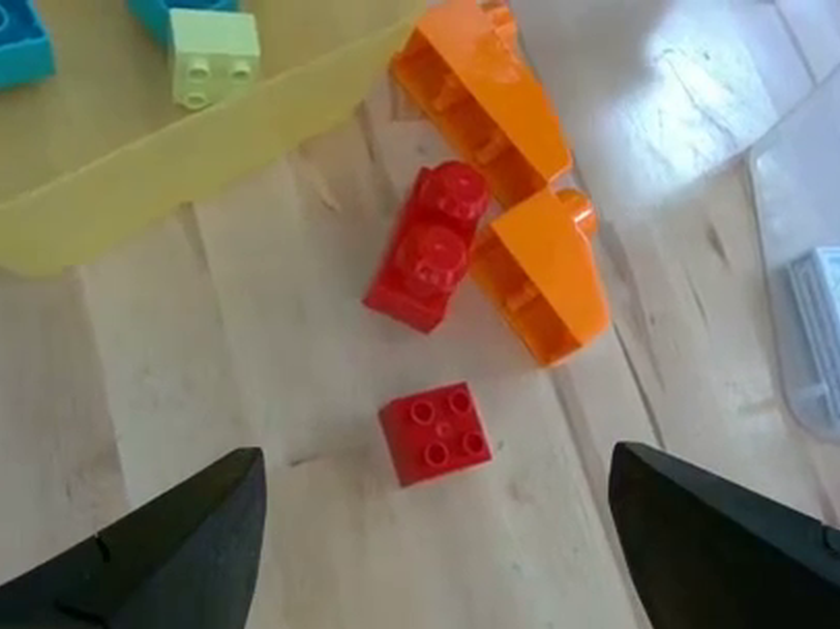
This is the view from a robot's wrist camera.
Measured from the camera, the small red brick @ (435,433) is 24.9 centimeters away.
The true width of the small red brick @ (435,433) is 3.7 centimeters.
